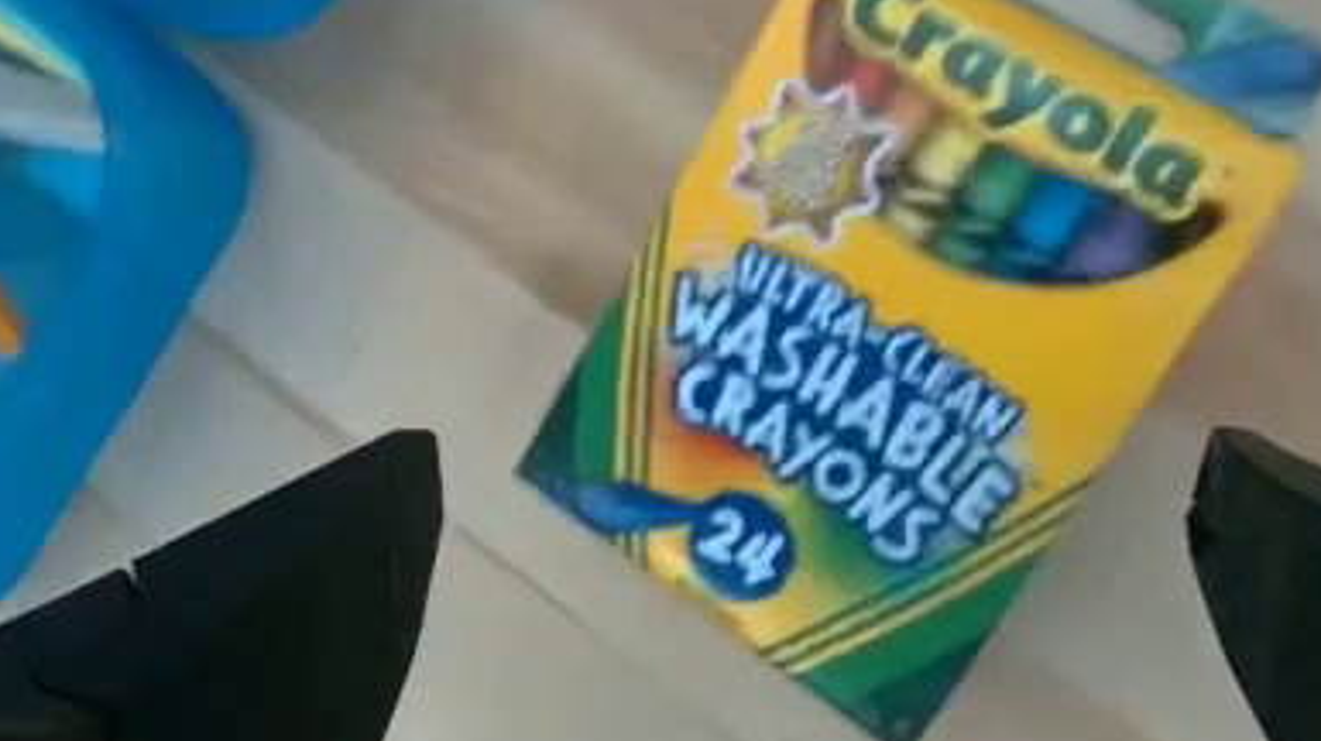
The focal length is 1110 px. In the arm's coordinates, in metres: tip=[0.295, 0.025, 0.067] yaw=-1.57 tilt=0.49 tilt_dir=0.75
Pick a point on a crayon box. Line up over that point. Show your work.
Crayon box: pixel (928, 286)
Spot straight below the gripper: (904, 421)
Gap right in the image ≈ 0.003 m
Gap up in the image ≈ 0.019 m
Image right, in the arm's axes = (cos(yaw), sin(yaw)) = (cos(-1.57), sin(-1.57)) = (0.001, -1.000)
Image up, in the arm's axes = (-sin(yaw), cos(yaw)) = (1.000, 0.001)
Move = gap right * image right + gap up * image up = 0.003 * (0.001, -1.000) + 0.019 * (1.000, 0.001) = (0.019, -0.003) m
Goal = tip + move = (0.295, 0.025) + (0.019, -0.003) = (0.314, 0.022) m
Distance to move = sqrt(0.019^2 + (-0.003)^2) = 0.019 m
Lined up before the move (within 0.02 m)? 0.019 < 0.02, so yes
